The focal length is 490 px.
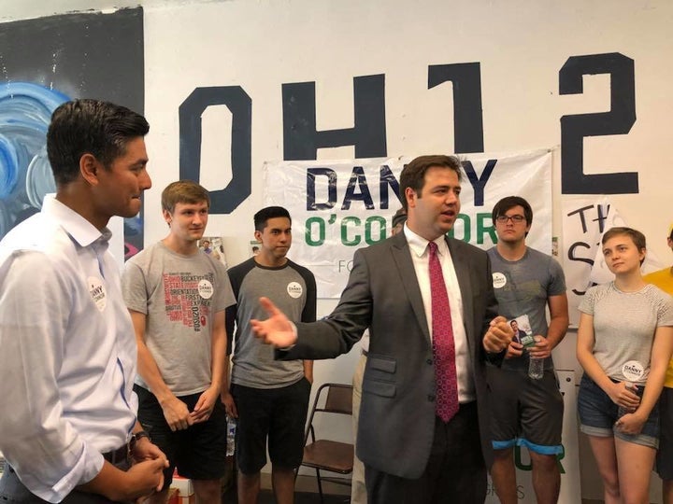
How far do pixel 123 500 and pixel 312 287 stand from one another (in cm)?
168

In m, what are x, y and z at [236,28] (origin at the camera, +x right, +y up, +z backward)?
(-0.73, 1.62, -3.53)

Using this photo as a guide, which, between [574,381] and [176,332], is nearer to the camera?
[176,332]

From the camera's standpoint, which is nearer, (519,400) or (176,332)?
(176,332)

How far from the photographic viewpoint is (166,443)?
6.73 ft

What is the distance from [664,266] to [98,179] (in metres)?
3.12

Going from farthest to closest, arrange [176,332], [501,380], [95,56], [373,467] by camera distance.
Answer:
[95,56] > [501,380] > [176,332] > [373,467]

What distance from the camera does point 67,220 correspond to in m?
1.06

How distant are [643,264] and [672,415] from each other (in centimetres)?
98

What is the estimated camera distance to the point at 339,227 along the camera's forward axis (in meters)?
3.37

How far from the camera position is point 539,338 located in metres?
2.52

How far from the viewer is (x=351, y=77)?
3.36 m

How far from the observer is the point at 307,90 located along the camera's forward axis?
3.42 metres

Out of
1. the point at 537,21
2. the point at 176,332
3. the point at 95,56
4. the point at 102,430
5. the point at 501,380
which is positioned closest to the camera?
the point at 102,430

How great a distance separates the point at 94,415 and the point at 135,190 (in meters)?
0.51

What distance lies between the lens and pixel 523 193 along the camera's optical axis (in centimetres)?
312

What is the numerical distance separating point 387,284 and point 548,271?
1.45 m

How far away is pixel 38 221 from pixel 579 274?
2932mm

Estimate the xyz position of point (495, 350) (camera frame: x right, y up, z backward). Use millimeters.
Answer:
(503, -311, -1543)

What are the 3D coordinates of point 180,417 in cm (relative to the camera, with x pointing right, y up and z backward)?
(-64, -68, -200)

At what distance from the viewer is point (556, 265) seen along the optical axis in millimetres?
2721

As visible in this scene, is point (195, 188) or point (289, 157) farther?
point (289, 157)

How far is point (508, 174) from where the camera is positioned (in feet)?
10.3
